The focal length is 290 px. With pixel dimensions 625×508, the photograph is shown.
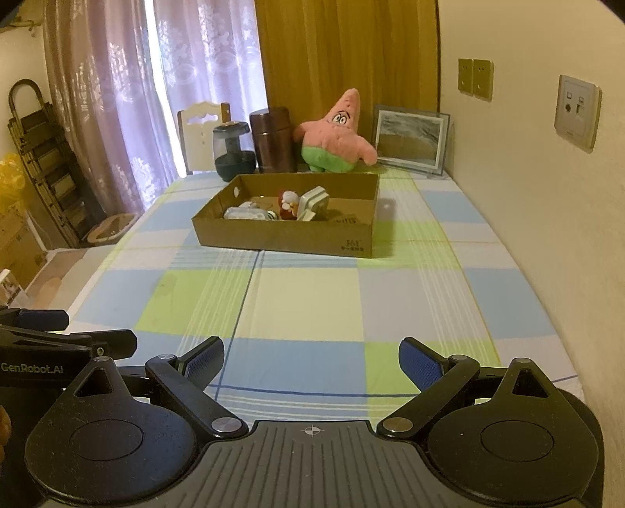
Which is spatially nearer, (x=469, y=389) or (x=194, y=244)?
(x=469, y=389)

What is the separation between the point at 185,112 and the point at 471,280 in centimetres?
157.4

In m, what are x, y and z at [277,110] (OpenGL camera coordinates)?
(-0.092, 0.415, -0.677)

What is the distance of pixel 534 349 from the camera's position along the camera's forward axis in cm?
29.3

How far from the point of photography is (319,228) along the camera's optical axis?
45.7 cm

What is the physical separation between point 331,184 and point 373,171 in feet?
0.622

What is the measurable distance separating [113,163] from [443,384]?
89.72 inches

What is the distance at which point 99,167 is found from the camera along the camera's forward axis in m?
1.655

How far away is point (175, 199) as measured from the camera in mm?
744

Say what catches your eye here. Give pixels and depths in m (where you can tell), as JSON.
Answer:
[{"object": "clear plastic case", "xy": [245, 214]}, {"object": "small red-and-white figurine", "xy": [288, 203], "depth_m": 0.579}, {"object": "shallow cardboard box", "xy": [281, 238], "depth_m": 0.490}]

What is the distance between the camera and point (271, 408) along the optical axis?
0.952 ft

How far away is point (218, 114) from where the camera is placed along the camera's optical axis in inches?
49.11

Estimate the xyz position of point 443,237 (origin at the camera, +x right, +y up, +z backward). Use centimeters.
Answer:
(24.3, 6.0, -50.2)

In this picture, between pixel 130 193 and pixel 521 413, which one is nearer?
pixel 521 413

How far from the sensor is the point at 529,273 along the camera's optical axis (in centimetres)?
38.7

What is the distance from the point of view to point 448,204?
591 mm

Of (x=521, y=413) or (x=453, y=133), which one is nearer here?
(x=521, y=413)

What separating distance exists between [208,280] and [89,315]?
247mm
